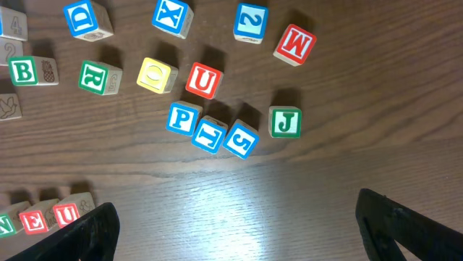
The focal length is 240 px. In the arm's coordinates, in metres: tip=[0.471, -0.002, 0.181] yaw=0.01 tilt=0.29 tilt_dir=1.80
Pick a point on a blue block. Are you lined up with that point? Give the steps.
Blue block: pixel (241, 140)
Spot straight below the gripper: (239, 140)
Gap right in the picture ≈ 0.003 m
Gap up in the picture ≈ 0.001 m
Picture right, in the arm's axes = (cos(yaw), sin(yaw)) = (cos(0.01), sin(0.01)) = (1.000, 0.010)
Picture up, in the arm's axes = (-sin(yaw), cos(yaw)) = (-0.010, 1.000)
Move = gap right · picture right + gap up · picture up = 0.003 · (1.000, 0.010) + 0.001 · (-0.010, 1.000) = (0.003, 0.001) m
Goal = tip + move = (0.471, -0.002) + (0.003, 0.001) = (0.474, -0.001) m
Distance to move = √(0.003² + 0.001²) = 0.003 m
Lined up (within 0.02 m)? 0.003 < 0.02, so yes
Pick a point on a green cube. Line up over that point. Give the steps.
Green cube: pixel (285, 115)
Spot straight below the gripper: (239, 140)
Gap right in the picture ≈ 0.047 m
Gap up in the picture ≈ 0.028 m
Picture right, in the arm's axes = (cos(yaw), sin(yaw)) = (cos(0.01), sin(0.01)) = (1.000, 0.010)
Picture up, in the arm's axes = (-sin(yaw), cos(yaw)) = (-0.010, 1.000)
Move = gap right · picture right + gap up · picture up = 0.047 · (1.000, 0.010) + 0.028 · (-0.010, 1.000) = (0.047, 0.028) m
Goal = tip + move = (0.471, -0.002) + (0.047, 0.028) = (0.518, 0.026) m
Distance to move = √(0.047² + 0.028²) = 0.055 m
Lined up to begin with (within 0.02 m)? 0.055 ≥ 0.02, so no
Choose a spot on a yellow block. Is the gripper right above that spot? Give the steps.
Yellow block: pixel (155, 72)
Spot straight below the gripper: (239, 140)
Gap right in the picture ≈ -0.087 m
Gap up in the picture ≈ 0.072 m
Picture right, in the arm's axes = (cos(yaw), sin(yaw)) = (cos(0.01), sin(0.01)) = (1.000, 0.010)
Picture up, in the arm's axes = (-sin(yaw), cos(yaw)) = (-0.010, 1.000)
Move = gap right · picture right + gap up · picture up = -0.087 · (1.000, 0.010) + 0.072 · (-0.010, 1.000) = (-0.088, 0.071) m
Goal = tip + move = (0.471, -0.002) + (-0.088, 0.071) = (0.383, 0.069) m
Distance to move = √((-0.088)² + 0.071²) = 0.113 m
Lined up (within 0.02 m)? 0.113 ≥ 0.02, so no
